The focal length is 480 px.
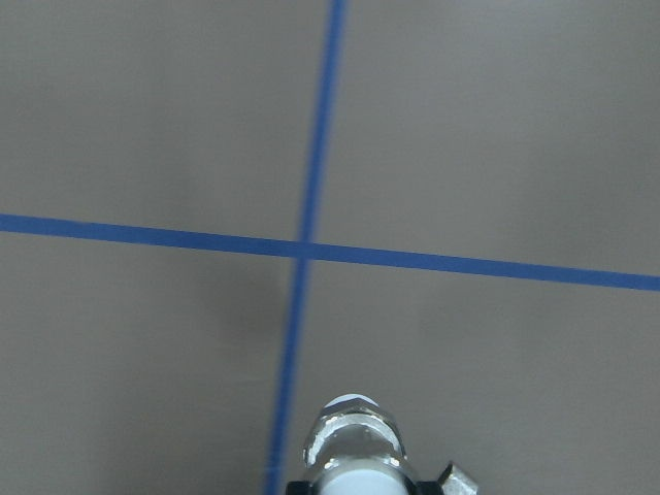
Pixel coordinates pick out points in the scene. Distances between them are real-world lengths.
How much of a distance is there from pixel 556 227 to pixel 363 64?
16.5 cm

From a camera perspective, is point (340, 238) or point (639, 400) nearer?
point (340, 238)

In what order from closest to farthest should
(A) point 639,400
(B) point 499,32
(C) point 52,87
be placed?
(C) point 52,87 < (B) point 499,32 < (A) point 639,400

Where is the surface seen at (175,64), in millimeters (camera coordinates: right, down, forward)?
(-92, -110, 285)

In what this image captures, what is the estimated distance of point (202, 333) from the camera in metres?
0.29

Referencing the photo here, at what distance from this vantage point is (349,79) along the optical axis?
0.30m

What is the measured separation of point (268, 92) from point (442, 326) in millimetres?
184

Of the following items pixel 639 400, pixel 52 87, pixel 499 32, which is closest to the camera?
pixel 52 87

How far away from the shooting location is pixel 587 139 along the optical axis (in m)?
0.32

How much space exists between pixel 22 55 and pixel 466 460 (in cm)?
37.0

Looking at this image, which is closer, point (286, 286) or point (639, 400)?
point (286, 286)

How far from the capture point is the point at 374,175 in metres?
0.30

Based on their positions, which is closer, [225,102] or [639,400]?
[225,102]

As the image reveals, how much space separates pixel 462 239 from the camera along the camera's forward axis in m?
0.31

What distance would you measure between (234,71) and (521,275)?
22.4 cm

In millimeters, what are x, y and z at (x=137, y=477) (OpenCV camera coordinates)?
(-117, 140, 291)

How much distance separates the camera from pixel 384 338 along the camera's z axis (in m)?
0.31

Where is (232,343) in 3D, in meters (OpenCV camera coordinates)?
(-0.060, 0.058, 0.295)

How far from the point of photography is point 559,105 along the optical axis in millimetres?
315

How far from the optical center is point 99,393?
0.29 meters

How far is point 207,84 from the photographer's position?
0.29 m

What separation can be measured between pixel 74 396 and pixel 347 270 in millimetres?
180

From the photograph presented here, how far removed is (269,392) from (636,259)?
0.858 feet
